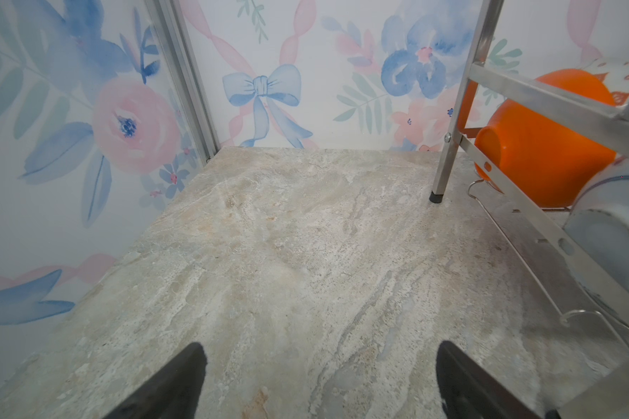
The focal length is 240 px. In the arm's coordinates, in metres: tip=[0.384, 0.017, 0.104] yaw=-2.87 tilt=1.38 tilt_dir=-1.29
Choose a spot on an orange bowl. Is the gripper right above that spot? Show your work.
Orange bowl: at (549, 160)
Spot straight below the gripper: below the picture
Gap right in the picture: about 0.191 m
Gap up in the picture: about 0.137 m
Picture right, in the arm's axes = (cos(yaw), sin(yaw)) = (cos(-2.87), sin(-2.87)) = (-0.963, -0.268)
Picture up, in the arm's axes = (-sin(yaw), cos(yaw)) = (0.268, -0.963)
Move = gap right * picture right + gap up * picture up = 0.191 * (-0.963, -0.268) + 0.137 * (0.268, -0.963) = (-0.147, -0.183) m
Goal = tip + move = (0.384, 0.017) + (-0.147, -0.183) = (0.237, -0.166) m
Length of the move = sqrt((-0.147)^2 + (-0.183)^2) = 0.235 m
Lined up (within 0.02 m)? 0.235 >= 0.02, so no
